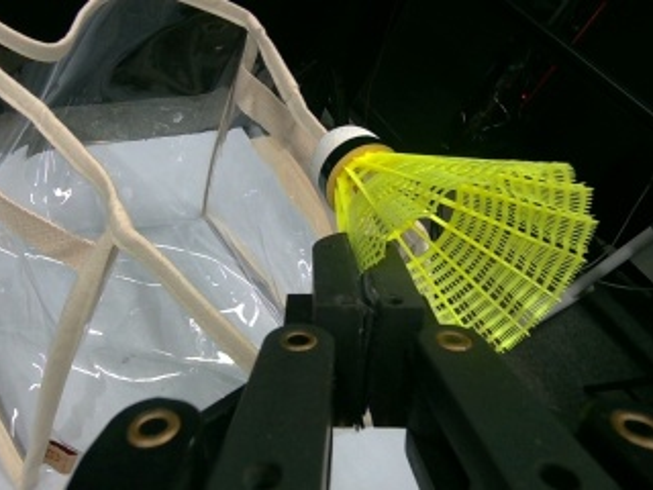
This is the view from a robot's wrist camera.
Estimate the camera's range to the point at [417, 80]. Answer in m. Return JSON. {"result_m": 1.591}
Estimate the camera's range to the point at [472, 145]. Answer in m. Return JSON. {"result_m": 1.791}
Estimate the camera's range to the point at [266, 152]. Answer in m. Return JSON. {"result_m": 0.537}
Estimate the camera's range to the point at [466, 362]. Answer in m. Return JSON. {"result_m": 0.067}
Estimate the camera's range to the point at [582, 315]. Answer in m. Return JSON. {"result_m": 1.521}
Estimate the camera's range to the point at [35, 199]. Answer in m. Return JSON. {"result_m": 0.372}
